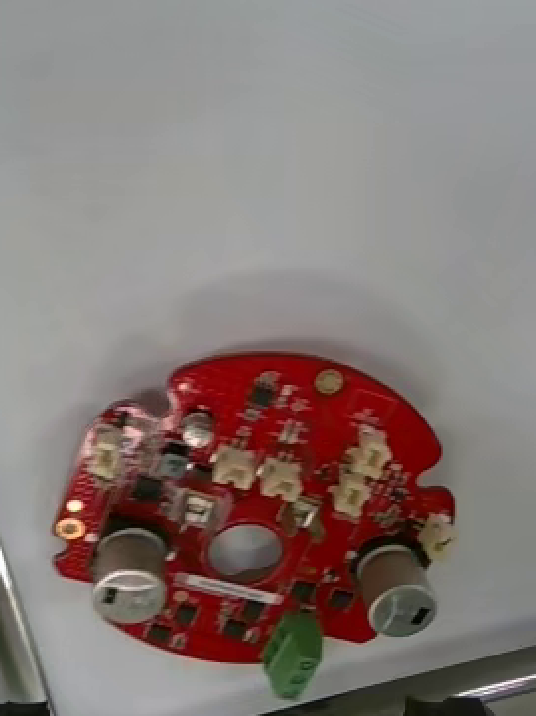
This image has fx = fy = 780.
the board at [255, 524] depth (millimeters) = 184
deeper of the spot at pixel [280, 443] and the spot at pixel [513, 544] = spot at pixel [513, 544]
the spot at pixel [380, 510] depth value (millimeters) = 186
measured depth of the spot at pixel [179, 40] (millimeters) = 157
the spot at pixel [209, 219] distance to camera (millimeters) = 170
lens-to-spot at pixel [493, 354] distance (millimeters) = 191
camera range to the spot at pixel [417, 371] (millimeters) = 189
